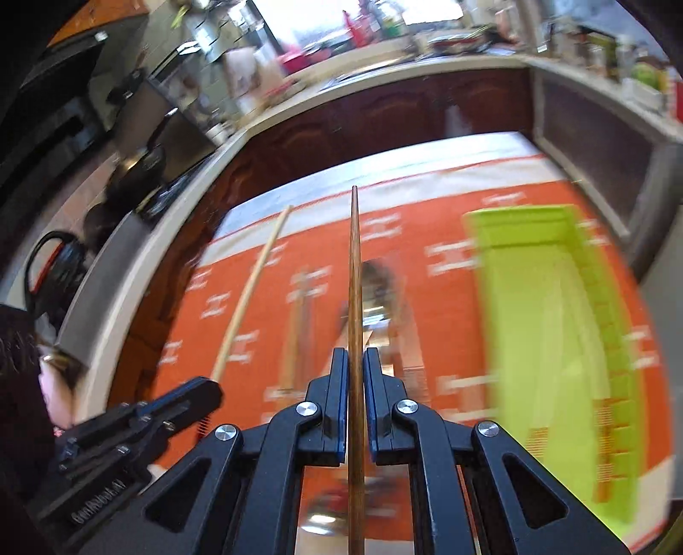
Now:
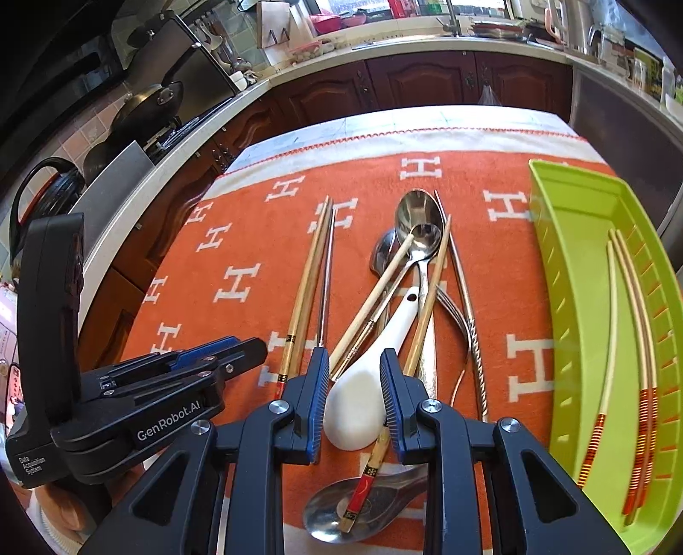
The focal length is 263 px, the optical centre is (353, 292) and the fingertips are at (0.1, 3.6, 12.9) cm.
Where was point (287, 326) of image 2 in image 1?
[283, 381]
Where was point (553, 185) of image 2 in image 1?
[496, 229]
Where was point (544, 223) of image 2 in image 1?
[486, 270]
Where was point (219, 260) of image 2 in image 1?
[223, 326]
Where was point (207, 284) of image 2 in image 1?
[216, 348]
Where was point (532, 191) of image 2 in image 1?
[476, 239]
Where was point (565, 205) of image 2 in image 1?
[511, 241]
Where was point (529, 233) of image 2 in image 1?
[474, 281]
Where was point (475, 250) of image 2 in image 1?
[425, 305]
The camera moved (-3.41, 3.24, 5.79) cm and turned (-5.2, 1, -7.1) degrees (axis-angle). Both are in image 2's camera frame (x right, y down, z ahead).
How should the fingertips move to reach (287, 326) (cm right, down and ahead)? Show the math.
Same point in image 1: (283, 381)
Lens distortion: too large to triangulate
Estimated depth ~ 20.6 cm
Right of the camera = (x - centre x) * depth / focal length = (287 - 353) * 20.6 / 263 = -5.2 cm
Down from the camera = (y - centre y) * depth / focal length = (326 - 292) * 20.6 / 263 = 2.7 cm
Offset = (right, down, depth) - fingertips = (-5.2, 2.7, 20.6) - (0.1, 3.6, 12.9) = (-5.3, -0.9, 7.7) cm
Between the fingers? no
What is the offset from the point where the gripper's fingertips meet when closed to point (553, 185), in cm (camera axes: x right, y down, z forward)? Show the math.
Same point in image 1: (496, 229)
Lens distortion: too large to triangulate
Estimated depth ~ 17.5 cm
Right of the camera ~ 18.4 cm
Down from the camera ~ -9.9 cm
Offset = (right, down, depth) - fingertips = (18.4, -9.9, 17.5) - (0.1, 3.6, 12.9) = (18.3, -13.5, 4.6) cm
Between the fingers? no
